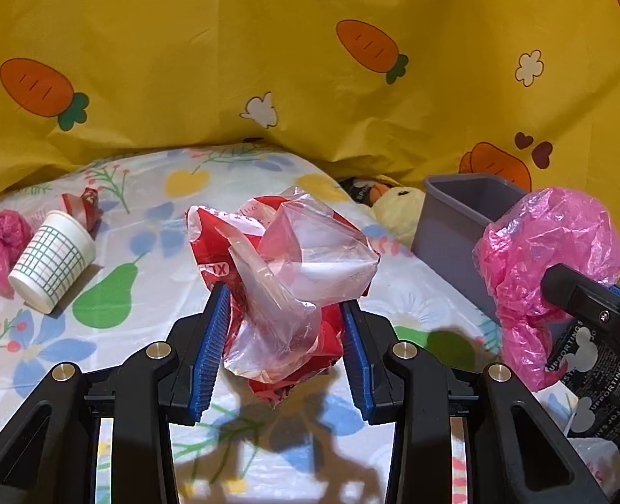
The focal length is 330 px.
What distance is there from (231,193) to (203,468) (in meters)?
0.31

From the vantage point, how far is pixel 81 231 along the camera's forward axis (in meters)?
0.24

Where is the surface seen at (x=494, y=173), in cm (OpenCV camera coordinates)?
(35.4, -13.6, 53.4)

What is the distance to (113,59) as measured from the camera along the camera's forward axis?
1.053 ft

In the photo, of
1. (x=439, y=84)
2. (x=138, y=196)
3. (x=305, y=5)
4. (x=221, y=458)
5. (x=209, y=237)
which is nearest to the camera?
(x=209, y=237)

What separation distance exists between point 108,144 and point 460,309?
1.683ft

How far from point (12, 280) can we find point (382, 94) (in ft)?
2.08

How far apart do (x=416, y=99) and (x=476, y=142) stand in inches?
5.98

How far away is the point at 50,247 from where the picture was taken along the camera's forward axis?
21.3cm

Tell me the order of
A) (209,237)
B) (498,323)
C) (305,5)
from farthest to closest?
(305,5) > (498,323) > (209,237)

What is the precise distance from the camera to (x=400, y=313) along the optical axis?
0.29 m

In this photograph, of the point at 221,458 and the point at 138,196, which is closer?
the point at 221,458

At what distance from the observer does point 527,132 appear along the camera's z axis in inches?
17.24

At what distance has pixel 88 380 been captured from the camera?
0.224 ft

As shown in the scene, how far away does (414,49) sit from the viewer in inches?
20.10

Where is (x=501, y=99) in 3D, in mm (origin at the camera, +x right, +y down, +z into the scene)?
(349, -254, 460)

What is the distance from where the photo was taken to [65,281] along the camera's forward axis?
0.22 meters

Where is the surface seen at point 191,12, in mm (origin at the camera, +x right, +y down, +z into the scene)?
(-136, -279, 289)

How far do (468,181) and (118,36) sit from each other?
51.1cm

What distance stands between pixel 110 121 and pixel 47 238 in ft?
0.85

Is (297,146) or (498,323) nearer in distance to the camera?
(498,323)

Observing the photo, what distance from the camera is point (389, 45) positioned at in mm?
492
